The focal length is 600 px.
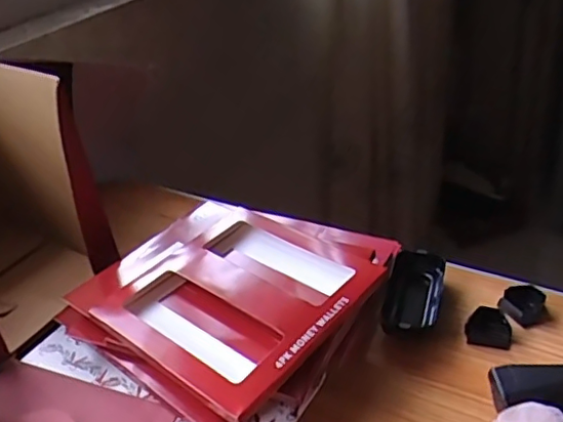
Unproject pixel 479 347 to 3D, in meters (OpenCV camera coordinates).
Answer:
(0.179, 0.124, 0.546)

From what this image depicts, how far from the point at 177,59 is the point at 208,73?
7.7cm

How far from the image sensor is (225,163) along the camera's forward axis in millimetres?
1703

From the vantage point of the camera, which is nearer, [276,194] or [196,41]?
[196,41]

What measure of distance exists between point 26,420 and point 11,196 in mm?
344

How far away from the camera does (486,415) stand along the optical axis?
491 mm

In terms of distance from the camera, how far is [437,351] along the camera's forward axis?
0.55 m

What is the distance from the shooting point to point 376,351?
0.56 m

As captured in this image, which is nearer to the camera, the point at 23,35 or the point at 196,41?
the point at 23,35

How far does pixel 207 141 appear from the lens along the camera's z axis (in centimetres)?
164.4

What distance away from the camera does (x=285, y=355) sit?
47.1 cm

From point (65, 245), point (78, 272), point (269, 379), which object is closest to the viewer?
point (269, 379)

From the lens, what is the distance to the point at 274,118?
4.852 feet

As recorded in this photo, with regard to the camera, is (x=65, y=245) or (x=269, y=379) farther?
(x=65, y=245)

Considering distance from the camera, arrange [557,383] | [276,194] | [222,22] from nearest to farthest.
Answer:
[557,383]
[222,22]
[276,194]

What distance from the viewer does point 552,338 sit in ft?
1.79

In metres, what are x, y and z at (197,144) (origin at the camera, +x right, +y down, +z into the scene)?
(-0.232, -0.183, 1.664)

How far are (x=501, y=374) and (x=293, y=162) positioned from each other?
4.078 feet

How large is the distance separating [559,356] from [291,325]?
242mm

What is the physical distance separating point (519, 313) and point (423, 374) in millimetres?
113

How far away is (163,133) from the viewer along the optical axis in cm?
164.5

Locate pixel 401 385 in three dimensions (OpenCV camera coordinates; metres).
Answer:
(0.105, 0.152, 0.525)

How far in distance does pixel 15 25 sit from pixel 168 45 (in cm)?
52.4
